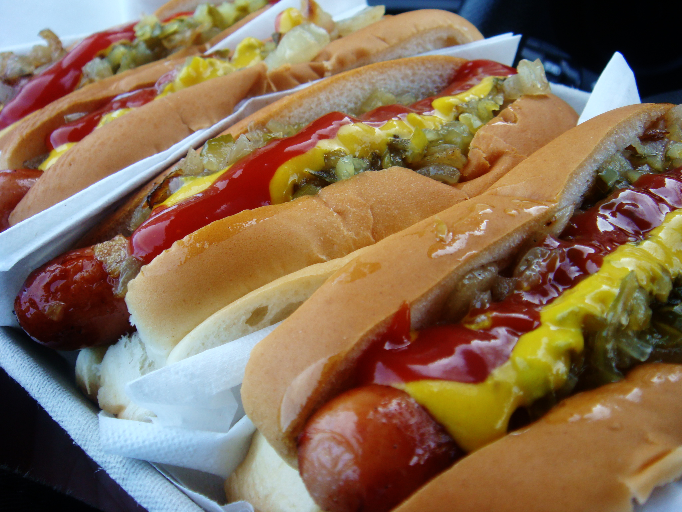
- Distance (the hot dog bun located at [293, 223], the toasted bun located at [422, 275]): 4 centimetres
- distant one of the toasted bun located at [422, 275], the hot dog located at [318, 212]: the hot dog
